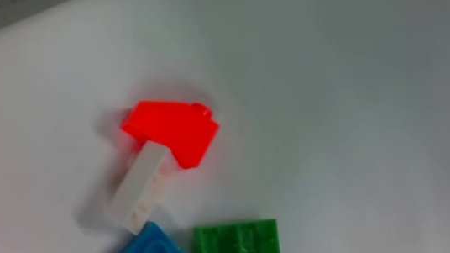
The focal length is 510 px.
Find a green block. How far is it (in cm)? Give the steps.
Pixel: (246, 244)
Edge pixels: (195, 250), (278, 239)
Size in pixels = sqrt((278 - 195)^2 + (250 - 239)^2) = 84 px
True size ≈ 3.3 cm
Depth = focal length * true size / size in pixels = 510 * 3.3 / 84 = 20.0 cm
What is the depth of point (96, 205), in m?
0.189
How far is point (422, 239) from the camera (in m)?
0.227
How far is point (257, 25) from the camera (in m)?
0.219
